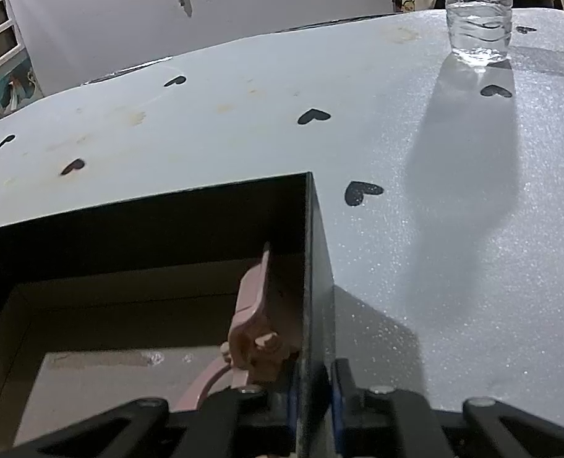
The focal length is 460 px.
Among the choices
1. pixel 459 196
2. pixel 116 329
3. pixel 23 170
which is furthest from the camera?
pixel 23 170

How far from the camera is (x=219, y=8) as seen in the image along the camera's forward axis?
3.936ft

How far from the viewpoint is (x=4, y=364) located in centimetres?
22.5

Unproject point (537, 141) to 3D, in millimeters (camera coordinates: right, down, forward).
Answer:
(181, -65, 288)

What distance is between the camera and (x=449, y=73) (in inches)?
15.43

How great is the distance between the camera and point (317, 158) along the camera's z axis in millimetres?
325

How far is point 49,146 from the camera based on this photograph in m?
0.472

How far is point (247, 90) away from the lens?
0.443 metres

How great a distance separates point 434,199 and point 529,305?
9.3 cm

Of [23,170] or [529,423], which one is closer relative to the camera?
[529,423]

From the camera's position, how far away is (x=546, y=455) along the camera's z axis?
6.0 centimetres

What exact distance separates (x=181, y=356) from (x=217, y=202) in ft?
0.251

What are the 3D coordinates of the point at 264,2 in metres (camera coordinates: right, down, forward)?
(-0.056, -0.639, 1.187)

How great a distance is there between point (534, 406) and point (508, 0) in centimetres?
36.8

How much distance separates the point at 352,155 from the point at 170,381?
0.197 metres

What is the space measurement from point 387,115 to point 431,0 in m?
0.918

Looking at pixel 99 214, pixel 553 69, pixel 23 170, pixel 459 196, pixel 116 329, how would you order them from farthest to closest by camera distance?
pixel 23 170 > pixel 553 69 > pixel 459 196 > pixel 116 329 > pixel 99 214

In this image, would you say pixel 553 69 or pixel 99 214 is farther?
pixel 553 69

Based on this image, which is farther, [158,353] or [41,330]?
[41,330]

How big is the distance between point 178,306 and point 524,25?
1.658ft

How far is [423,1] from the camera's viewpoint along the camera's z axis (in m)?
1.075

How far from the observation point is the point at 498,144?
29.5 centimetres

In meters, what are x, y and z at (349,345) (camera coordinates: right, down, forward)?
(0.030, 0.053, 0.203)
